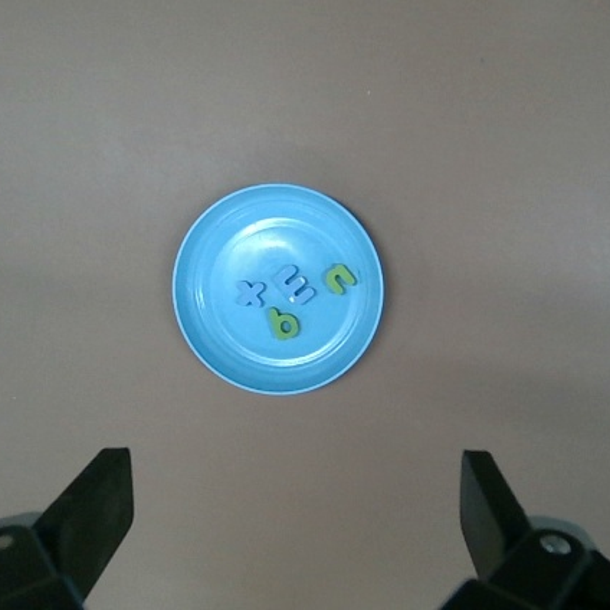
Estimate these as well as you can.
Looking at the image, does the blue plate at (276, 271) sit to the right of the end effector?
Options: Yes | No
No
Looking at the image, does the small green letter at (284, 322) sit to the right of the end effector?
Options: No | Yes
No
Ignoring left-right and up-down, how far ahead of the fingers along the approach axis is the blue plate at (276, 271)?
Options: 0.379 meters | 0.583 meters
0.379 meters
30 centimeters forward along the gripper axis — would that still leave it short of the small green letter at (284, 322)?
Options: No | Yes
Yes
